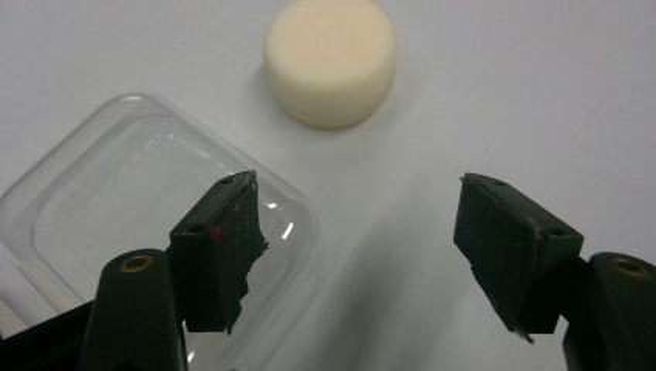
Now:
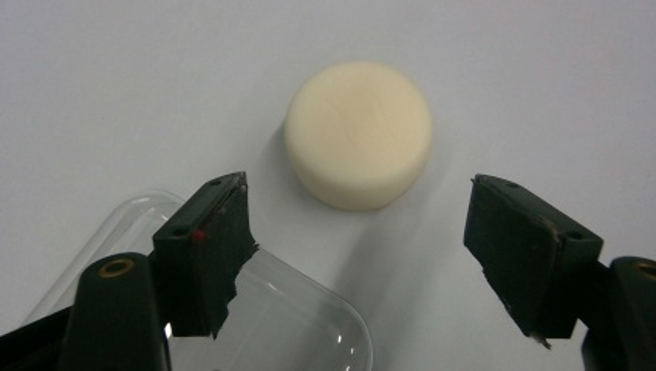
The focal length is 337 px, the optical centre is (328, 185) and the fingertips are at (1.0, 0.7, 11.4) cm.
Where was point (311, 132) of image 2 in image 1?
[288, 47]
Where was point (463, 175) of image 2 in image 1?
[429, 107]
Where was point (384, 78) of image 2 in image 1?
[356, 3]
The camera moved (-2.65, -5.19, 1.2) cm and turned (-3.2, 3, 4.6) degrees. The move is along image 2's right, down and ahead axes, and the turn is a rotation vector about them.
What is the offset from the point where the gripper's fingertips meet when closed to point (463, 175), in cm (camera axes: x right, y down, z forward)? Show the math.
Same point in image 1: (429, 107)
Lens distortion: small
Corrected for the turn = (429, 107) rotated by (3.2, -3, -4.6) degrees = (404, 81)
Disparity in y = 81 − 175 = -94 px
Pixels from centre = 81 − 185 = -104 px
Depth = (focal length × move down − pixels from centre × move ahead) ÷ disparity = (337 × (-5.19) − (-104) × 1.2) ÷ (-94) = (-1749.03 − (-124.8)) ÷ (-94) = -1624.23 ÷ (-94) = 17.3 cm
Right of the camera = (x − centre x) × depth ÷ focal length = (463 − 328) × 17.3 ÷ 337 = 6.9 cm
Down from the camera = (y − centre y) × depth ÷ focal length = (175 − 185) × 17.3 ÷ 337 = -0.5 cm
Offset = (right, down, depth) − fingertips = (6.9, -0.5, 17.3) − (1.0, 0.7, 11.4) = (5.9, -1.2, 5.9) cm
Is that point where the fingertips would close? no
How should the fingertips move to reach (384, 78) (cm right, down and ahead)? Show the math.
Same point in image 1: (356, 3)
Lens distortion: small
Corrected for the turn = (356, 3) rotated by (3.2, -3, -4.6) degrees = (323, -23)
Disparity in y = -23 − 78 = -101 px
Pixels from centre = -23 − 185 = -208 px
Depth = (focal length × move down − pixels from centre × move ahead) ÷ disparity = (337 × (-5.19) − (-208) × 1.2) ÷ (-101) = (-1749.03 − (-249.6)) ÷ (-101) = -1499.43 ÷ (-101) = 14.8 cm
Right of the camera = (x − centre x) × depth ÷ focal length = (384 − 328) × 14.8 ÷ 337 = 2.5 cm
Down from the camera = (y − centre y) × depth ÷ focal length = (78 − 185) × 14.8 ÷ 337 = -4.7 cm
Offset = (right, down, depth) − fingertips = (2.5, -4.7, 14.8) − (1.0, 0.7, 11.4) = (1.5, -5.4, 3.4) cm
Is that point where the fingertips would close? no
